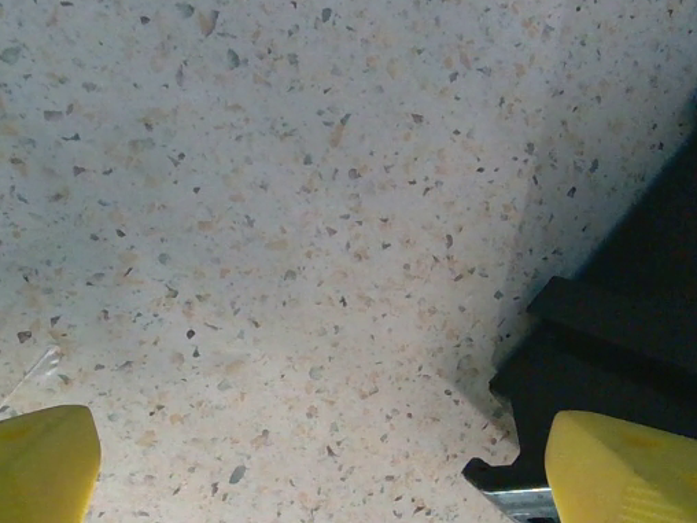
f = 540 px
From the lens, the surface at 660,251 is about 16 centimetres away.
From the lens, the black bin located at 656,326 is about 14 centimetres away.
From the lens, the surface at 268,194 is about 13 centimetres away.
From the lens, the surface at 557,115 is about 16 centimetres away.
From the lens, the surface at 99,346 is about 12 centimetres away.
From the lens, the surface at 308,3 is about 13 centimetres away.
